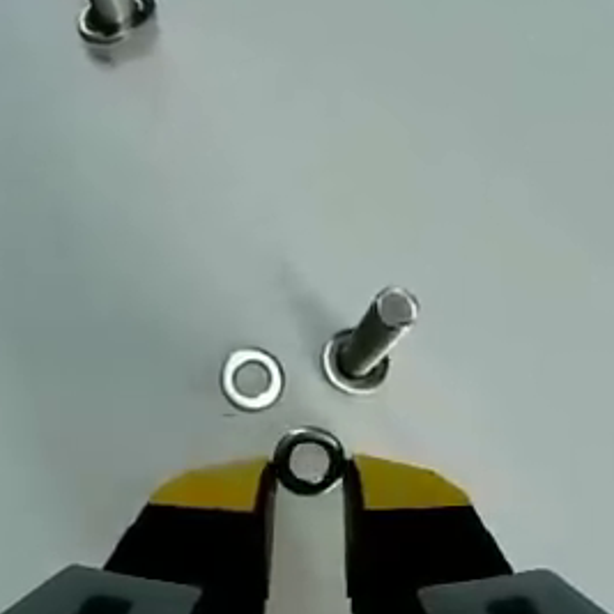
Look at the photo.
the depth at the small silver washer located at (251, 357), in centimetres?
Looks like 15 cm.

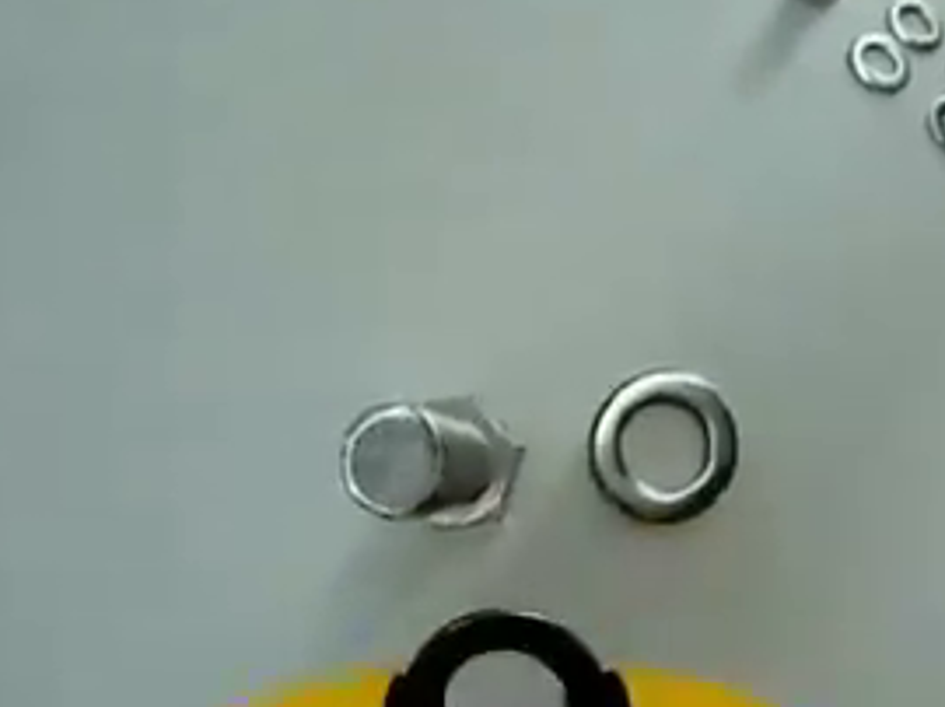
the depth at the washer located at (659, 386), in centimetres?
Looks like 18 cm.

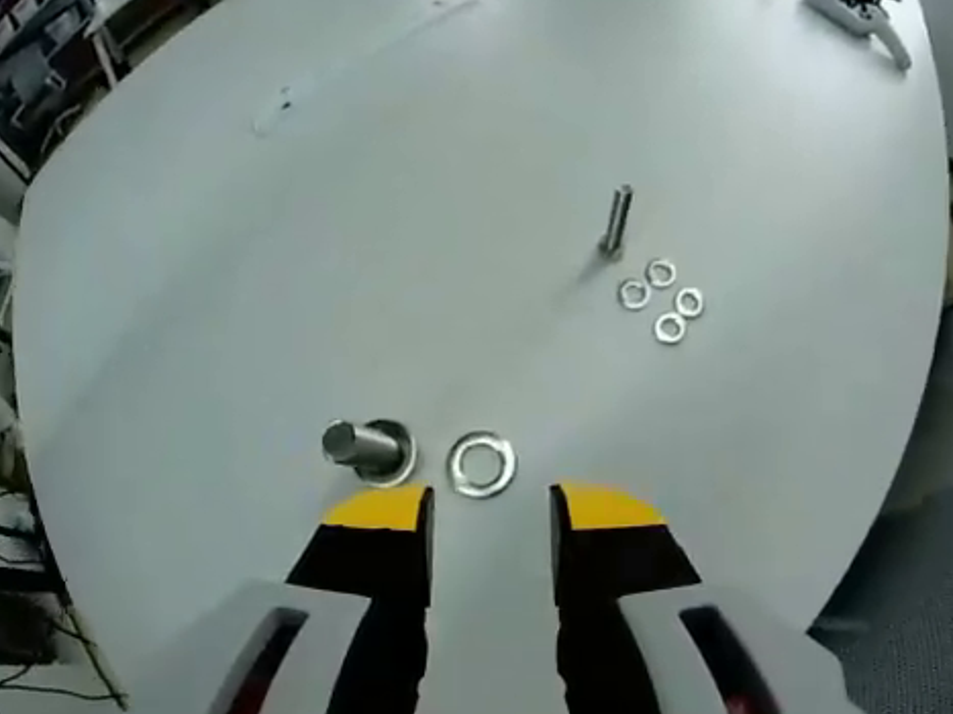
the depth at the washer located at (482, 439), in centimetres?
Looks like 21 cm.

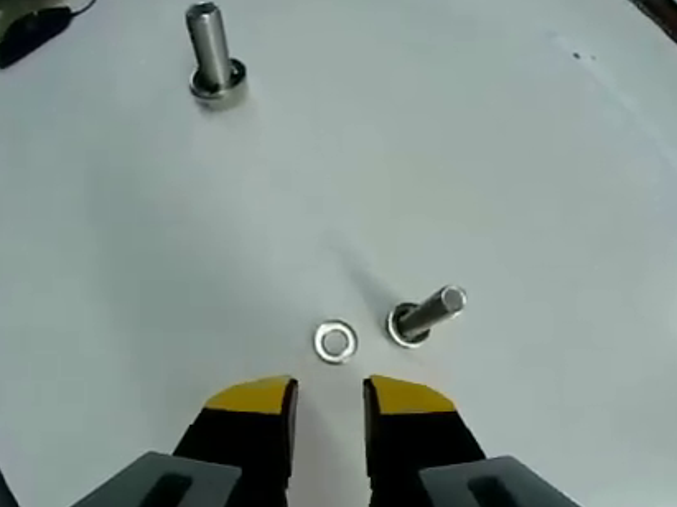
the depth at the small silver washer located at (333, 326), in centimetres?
Looks like 15 cm.

